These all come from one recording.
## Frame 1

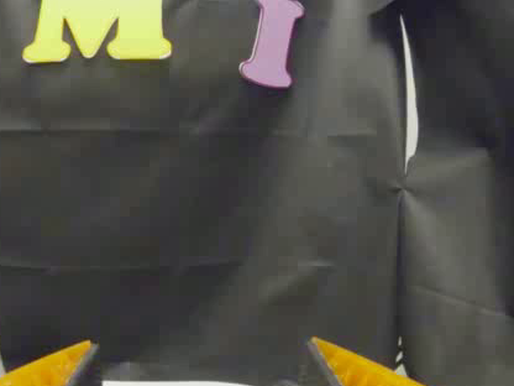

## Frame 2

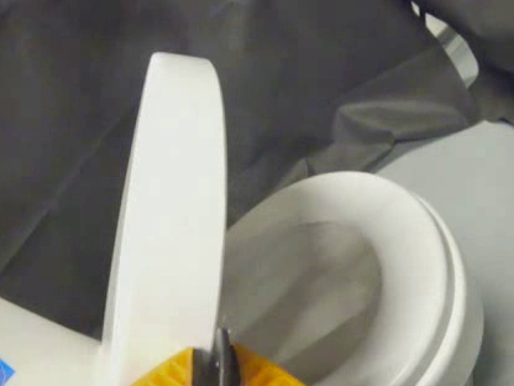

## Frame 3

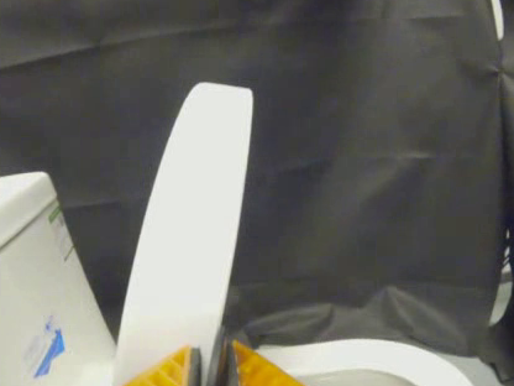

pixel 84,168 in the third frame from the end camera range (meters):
0.96
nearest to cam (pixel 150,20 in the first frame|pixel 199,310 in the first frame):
pixel 150,20 in the first frame
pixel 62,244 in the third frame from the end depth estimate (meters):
0.96
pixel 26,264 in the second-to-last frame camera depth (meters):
0.94
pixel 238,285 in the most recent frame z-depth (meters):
1.11
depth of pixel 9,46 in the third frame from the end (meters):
0.85
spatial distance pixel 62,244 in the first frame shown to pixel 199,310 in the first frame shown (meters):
0.44
